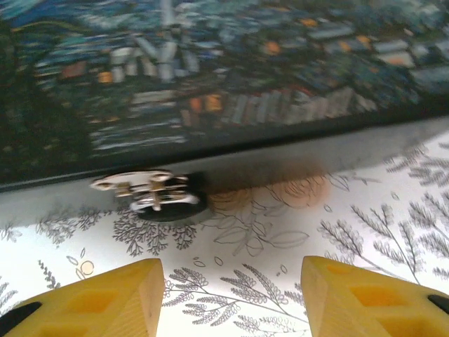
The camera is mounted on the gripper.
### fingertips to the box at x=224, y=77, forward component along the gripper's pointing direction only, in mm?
9 millimeters.

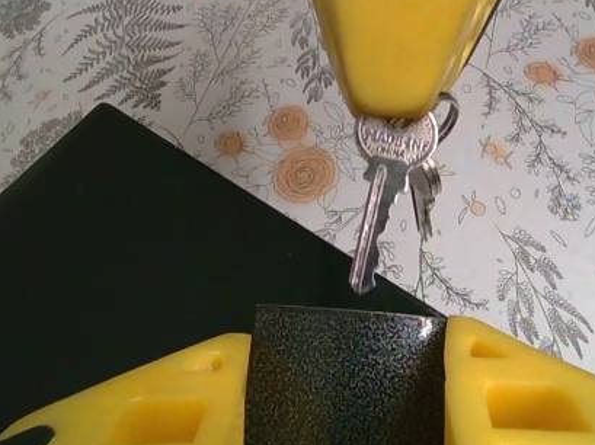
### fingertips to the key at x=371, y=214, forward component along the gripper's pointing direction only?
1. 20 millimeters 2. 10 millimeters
1.

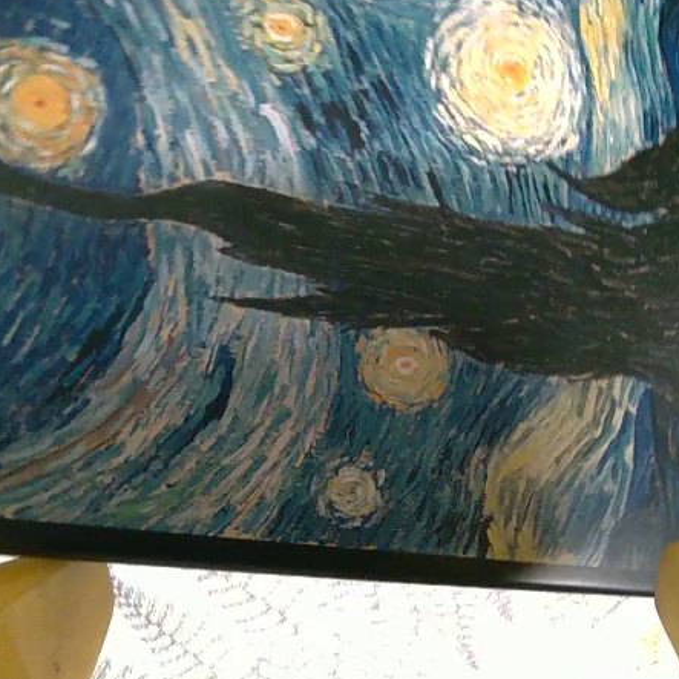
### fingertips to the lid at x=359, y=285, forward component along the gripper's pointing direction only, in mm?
19 millimeters.

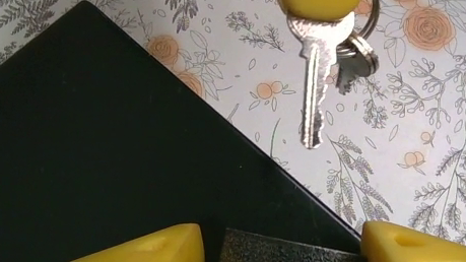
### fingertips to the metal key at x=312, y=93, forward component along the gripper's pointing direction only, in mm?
12 millimeters.

